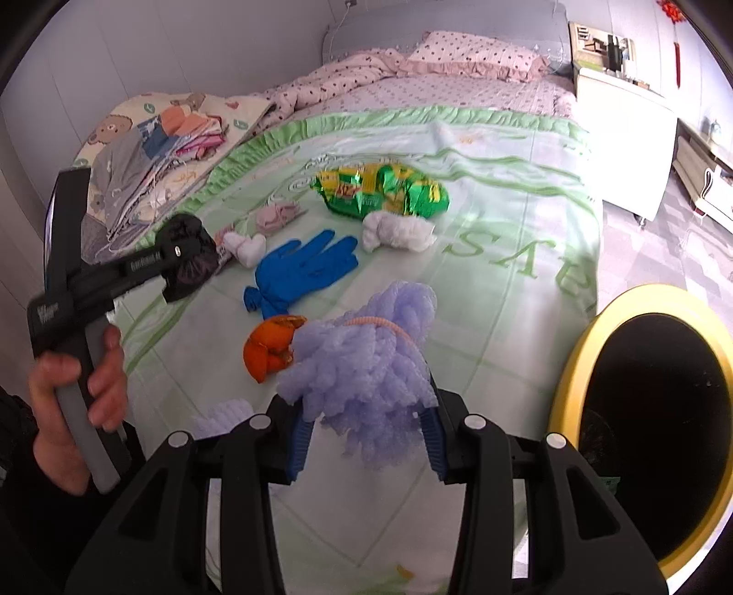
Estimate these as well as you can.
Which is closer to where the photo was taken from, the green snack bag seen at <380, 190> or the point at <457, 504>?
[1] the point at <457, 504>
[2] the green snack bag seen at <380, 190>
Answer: [1]
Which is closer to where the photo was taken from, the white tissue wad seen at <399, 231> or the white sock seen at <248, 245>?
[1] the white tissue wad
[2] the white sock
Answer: [1]
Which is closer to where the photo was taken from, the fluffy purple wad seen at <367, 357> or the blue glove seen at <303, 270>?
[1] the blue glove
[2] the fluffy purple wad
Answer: [2]
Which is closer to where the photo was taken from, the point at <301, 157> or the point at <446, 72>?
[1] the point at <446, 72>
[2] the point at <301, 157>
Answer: [2]
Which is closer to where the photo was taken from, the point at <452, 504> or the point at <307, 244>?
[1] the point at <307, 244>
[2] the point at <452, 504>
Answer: [2]
